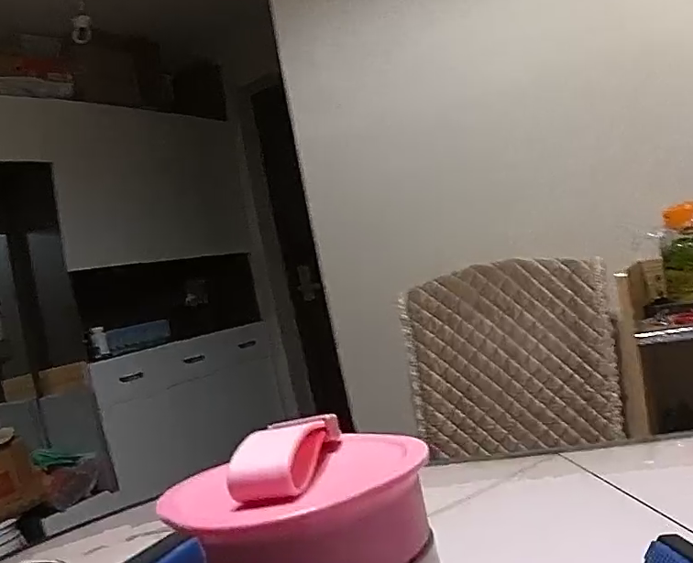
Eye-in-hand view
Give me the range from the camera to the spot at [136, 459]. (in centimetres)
253.5 cm

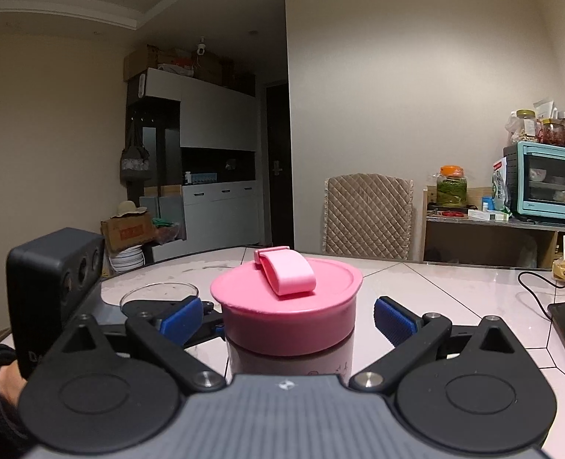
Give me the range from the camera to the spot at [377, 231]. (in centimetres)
122.7 cm

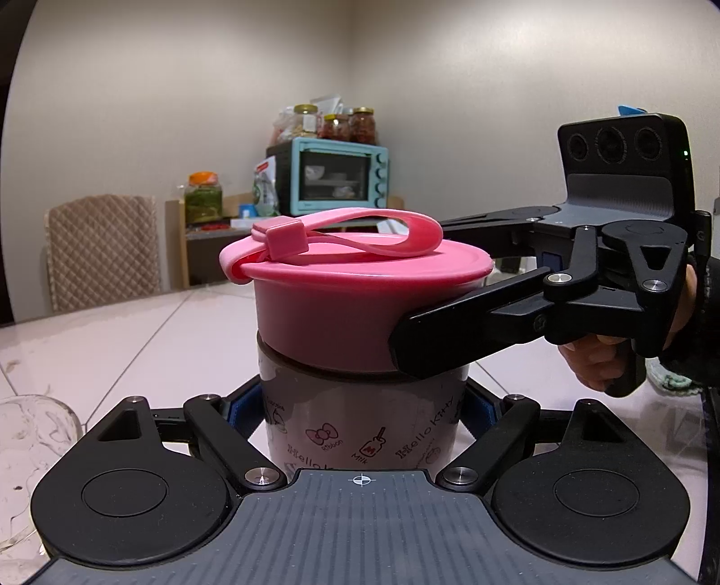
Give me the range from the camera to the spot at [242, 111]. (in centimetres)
118.2 cm

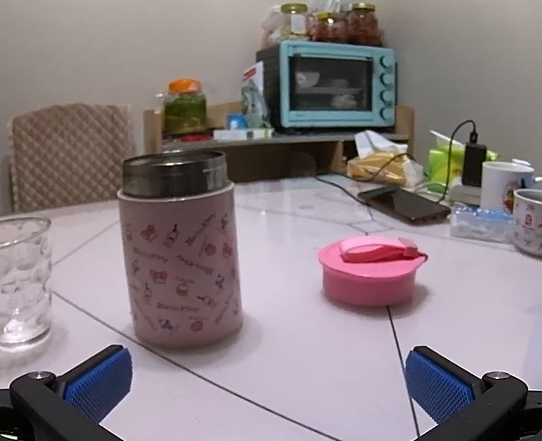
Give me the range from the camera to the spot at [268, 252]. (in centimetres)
49.2 cm

